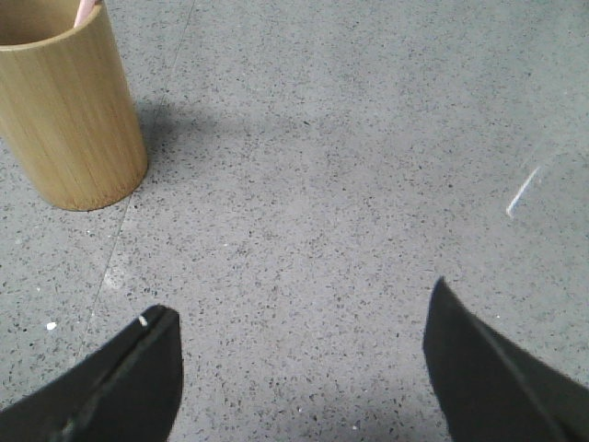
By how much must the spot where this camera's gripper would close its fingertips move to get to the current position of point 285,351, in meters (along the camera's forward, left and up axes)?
(0.154, 0.006, -0.052)

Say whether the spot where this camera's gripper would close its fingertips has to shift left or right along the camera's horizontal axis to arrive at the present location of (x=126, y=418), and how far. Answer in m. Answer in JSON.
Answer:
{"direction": "left", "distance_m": 0.033}

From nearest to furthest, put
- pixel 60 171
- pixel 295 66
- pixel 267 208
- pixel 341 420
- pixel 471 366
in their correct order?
pixel 471 366
pixel 341 420
pixel 60 171
pixel 267 208
pixel 295 66

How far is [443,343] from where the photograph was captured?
0.334ft

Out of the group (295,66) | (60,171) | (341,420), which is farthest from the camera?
(295,66)

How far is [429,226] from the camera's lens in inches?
12.94

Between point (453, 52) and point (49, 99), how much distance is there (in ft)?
1.22

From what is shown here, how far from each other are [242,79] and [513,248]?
0.862 ft

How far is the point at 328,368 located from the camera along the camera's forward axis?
26.6cm

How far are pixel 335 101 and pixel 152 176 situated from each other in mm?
171

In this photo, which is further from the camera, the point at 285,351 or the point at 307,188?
the point at 307,188

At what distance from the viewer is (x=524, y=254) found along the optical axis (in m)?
0.32

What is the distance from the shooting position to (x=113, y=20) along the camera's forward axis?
44.8 cm

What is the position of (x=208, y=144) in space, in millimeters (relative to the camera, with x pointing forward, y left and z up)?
(362, 66, 53)

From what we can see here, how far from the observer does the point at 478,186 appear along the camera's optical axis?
354 millimetres

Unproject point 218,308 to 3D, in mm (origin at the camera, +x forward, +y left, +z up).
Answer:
(283, 46, -61)

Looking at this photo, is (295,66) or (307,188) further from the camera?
(295,66)

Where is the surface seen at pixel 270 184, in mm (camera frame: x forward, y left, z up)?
(342, 16, 19)

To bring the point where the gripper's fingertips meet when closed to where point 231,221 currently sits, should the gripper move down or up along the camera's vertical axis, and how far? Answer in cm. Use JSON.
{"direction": "up", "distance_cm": 2.4}

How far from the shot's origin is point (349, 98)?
15.93 inches

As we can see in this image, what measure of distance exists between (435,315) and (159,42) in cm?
40.7

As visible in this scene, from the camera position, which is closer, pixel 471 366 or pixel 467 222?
pixel 471 366

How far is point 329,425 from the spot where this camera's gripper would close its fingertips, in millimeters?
158

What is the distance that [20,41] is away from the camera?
278mm

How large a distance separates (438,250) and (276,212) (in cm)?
11.7

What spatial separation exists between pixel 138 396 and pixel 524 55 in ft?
1.61

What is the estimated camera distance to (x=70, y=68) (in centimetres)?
23.3
